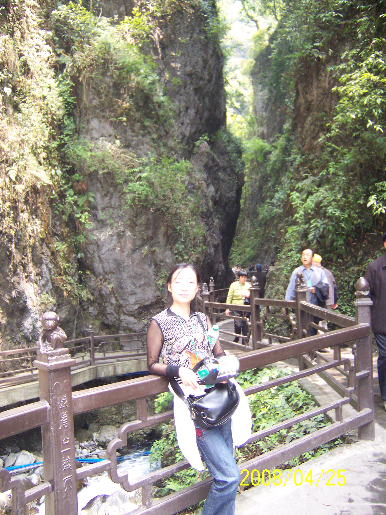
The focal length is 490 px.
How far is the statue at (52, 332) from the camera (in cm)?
242.0
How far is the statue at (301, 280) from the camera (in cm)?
658.0
